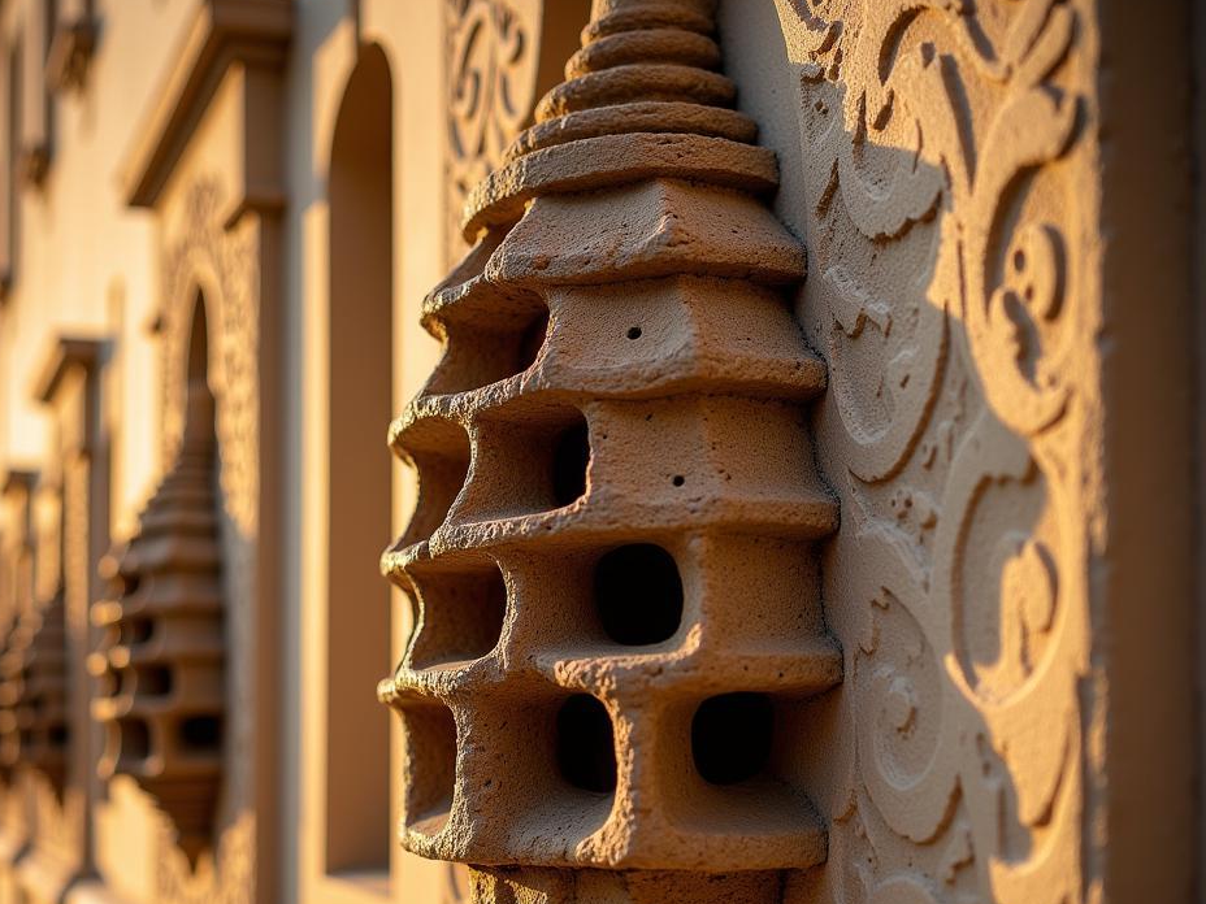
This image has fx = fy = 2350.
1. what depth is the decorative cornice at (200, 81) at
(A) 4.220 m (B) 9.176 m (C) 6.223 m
(A)
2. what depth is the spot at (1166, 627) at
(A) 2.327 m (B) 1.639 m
(A)
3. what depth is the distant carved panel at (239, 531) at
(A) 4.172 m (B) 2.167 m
(A)
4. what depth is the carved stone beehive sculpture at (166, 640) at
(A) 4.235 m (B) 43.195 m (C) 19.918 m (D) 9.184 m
(A)
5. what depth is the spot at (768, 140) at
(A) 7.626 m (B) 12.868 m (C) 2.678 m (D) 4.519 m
(C)
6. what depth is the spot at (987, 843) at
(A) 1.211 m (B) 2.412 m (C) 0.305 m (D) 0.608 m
(B)
